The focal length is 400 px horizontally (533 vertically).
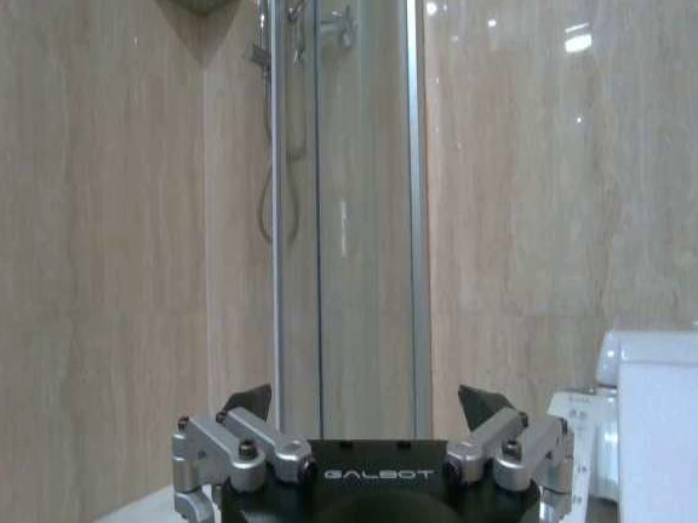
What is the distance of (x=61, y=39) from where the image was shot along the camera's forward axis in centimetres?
111.3

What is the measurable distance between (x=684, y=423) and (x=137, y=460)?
1361 mm

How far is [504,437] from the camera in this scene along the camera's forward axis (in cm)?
15.1

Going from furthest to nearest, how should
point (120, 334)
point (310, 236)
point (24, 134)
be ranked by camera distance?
point (120, 334), point (24, 134), point (310, 236)

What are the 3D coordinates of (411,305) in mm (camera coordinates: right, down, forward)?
(156, 82, 987)

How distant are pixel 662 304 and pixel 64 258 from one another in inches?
55.97

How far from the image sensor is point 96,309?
1168mm

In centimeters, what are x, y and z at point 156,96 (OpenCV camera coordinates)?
(-65.0, -42.1, 133.8)

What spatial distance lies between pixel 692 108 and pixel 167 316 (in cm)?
141.9

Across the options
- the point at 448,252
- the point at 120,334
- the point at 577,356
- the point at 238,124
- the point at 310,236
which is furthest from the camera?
the point at 238,124

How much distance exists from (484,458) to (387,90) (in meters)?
0.948

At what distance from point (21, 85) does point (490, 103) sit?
1.189 meters

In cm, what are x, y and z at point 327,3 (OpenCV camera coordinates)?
(-3.8, -35.4, 72.5)

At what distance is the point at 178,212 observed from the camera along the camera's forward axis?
4.551 feet

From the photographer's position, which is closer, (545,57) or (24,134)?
(545,57)

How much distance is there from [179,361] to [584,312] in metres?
1.224

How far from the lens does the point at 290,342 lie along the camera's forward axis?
0.662 m

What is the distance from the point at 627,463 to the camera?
0.414m

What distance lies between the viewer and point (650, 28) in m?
0.729

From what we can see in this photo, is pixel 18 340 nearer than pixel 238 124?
Yes

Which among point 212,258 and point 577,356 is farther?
point 212,258

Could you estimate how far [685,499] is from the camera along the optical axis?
14.82 inches

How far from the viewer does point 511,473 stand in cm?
13.3
